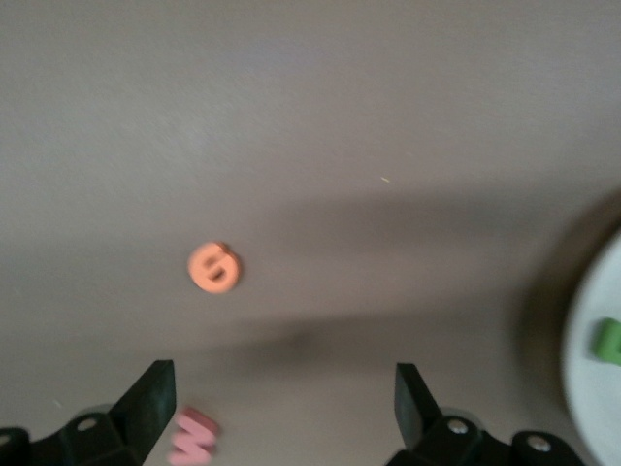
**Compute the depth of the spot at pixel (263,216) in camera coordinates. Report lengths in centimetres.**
I'd estimate 20.7 cm.

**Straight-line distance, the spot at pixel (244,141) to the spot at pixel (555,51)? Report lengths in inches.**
Estimated: 6.5 in.

